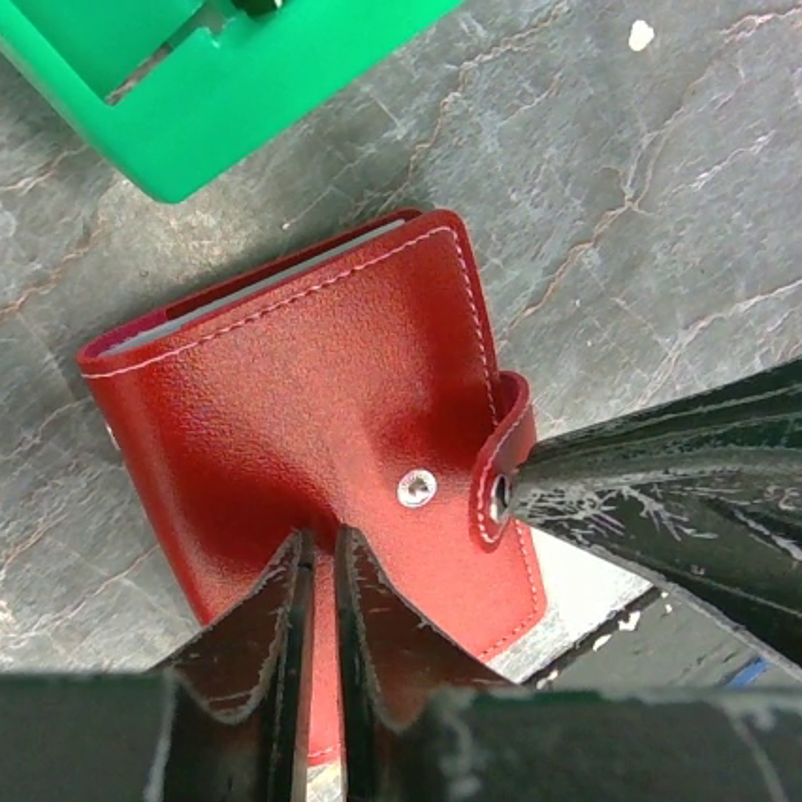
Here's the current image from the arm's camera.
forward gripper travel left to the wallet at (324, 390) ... 0.017 meters.
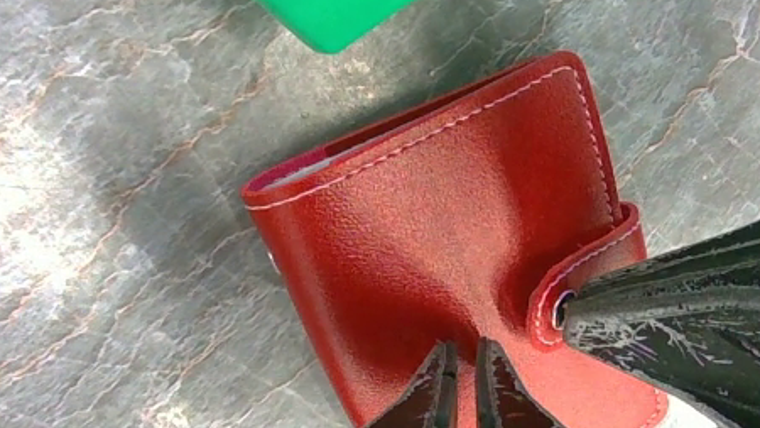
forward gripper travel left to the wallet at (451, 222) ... 0.017 meters.
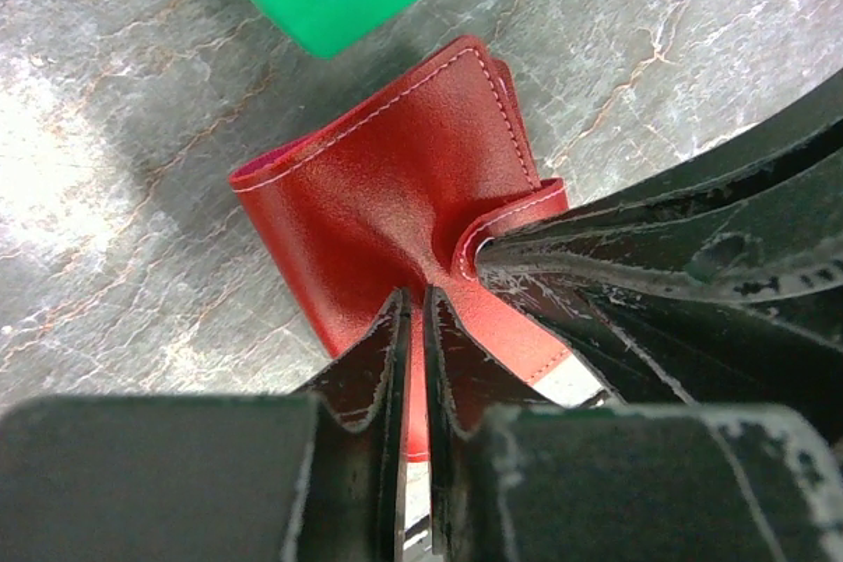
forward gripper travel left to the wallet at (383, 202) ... 0.014 meters.
